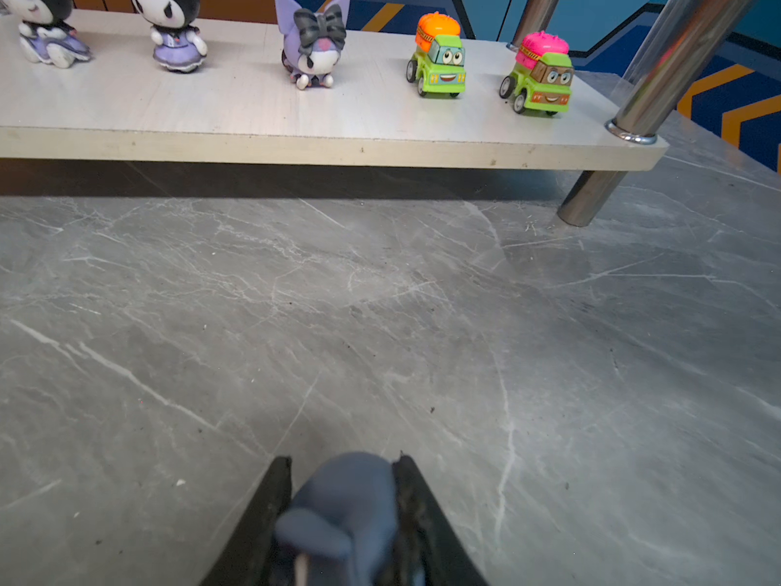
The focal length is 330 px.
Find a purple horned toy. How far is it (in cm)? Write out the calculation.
Location: (314, 31)
Edges: (283, 44), (343, 44)
Span in the image = 343 - 283 = 60 px
True span ≈ 3.6 cm
Distance from the camera = focal length × true span / span in the image = 330 × 3.6 / 60 = 19.8 cm
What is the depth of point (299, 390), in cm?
16.0
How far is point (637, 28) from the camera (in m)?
0.530
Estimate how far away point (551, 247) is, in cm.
24.4
